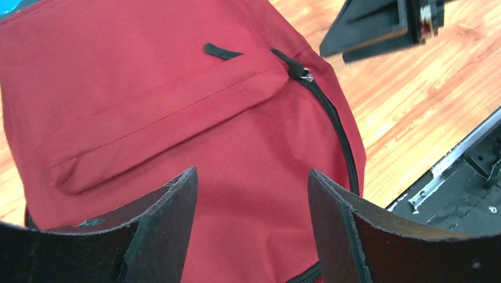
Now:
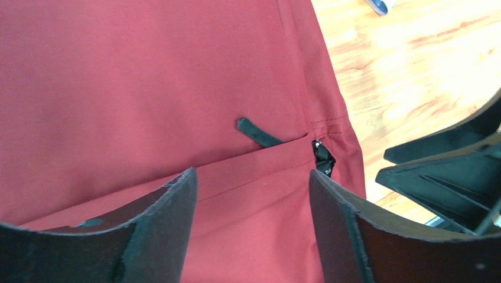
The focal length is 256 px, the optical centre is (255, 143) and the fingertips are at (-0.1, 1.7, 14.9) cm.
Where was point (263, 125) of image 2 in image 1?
[226, 46]
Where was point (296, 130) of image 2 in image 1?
[257, 47]
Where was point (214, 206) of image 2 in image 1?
[199, 109]
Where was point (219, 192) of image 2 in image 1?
[202, 98]
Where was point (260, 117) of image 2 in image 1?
[222, 41]
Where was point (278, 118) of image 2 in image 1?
[239, 41]
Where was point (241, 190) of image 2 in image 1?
[221, 94]
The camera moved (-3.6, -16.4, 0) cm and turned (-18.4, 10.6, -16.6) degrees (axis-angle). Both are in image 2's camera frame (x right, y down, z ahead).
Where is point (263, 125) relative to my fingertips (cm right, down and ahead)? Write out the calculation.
In image 1: (226, 46)
Lens distortion: small
Without the rotation = (226, 46) rotated by (18.4, -10.6, 16.6) degrees = (216, -84)
Shift in y = -84 - 125 = -209 px
Pixels from centre = -84 - 143 = -227 px
Depth = (focal length · move down - pixels from centre · move ahead) / shift = (256 · (-16.4) - (-227) · 0) / (-209) = (-4198.4 - 0) / (-209) = -4198.4 / (-209) = 20.1 cm
Right of the camera = (x - centre x) · depth / focal length = (263 - 255) · 20.1 / 256 = 0.6 cm
Down from the camera = (y - centre y) · depth / focal length = (125 - 143) · 20.1 / 256 = -1.4 cm
Offset = (right, down, depth) - fingertips = (0.6, -1.4, 20.1) - (-0.1, 1.7, 14.9) = (0.7, -3.1, 5.2) cm
Would the fingertips close on that exact spot? no
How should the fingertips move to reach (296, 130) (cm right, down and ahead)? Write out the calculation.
In image 1: (257, 47)
Lens distortion: small
Without the rotation = (257, 47) rotated by (18.4, -10.6, 16.6) degrees = (252, -65)
Shift in y = -65 - 130 = -195 px
Pixels from centre = -65 - 143 = -208 px
Depth = (focal length · move down - pixels from centre · move ahead) / shift = (256 · (-16.4) - (-208) · 0) / (-195) = (-4198.4 - 0) / (-195) = -4198.4 / (-195) = 21.5 cm
Right of the camera = (x - centre x) · depth / focal length = (296 - 255) · 21.5 / 256 = 3.4 cm
Down from the camera = (y - centre y) · depth / focal length = (130 - 143) · 21.5 / 256 = -1.1 cm
Offset = (right, down, depth) - fingertips = (3.4, -1.1, 21.5) - (-0.1, 1.7, 14.9) = (3.5, -2.8, 6.6) cm
Would the fingertips close on that exact spot? no
